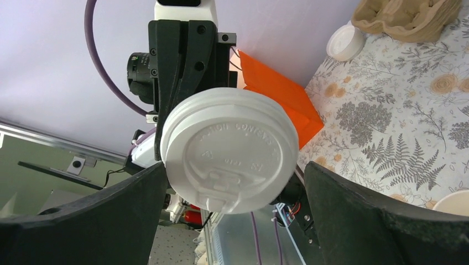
What's the actual width across the white lid at (228, 146)?
[a] 1.4 inches
[b] 3.1 inches
[b]
Given the white lid at (228, 146) and the brown pulp cup carrier, return the one closer to the camera.
[a] the white lid
[b] the brown pulp cup carrier
[a]
Find the distance between the brown pulp cup carrier at (412, 20) and the white lid at (228, 146).
[a] 22.5 inches
[b] 35.9 inches
[a]
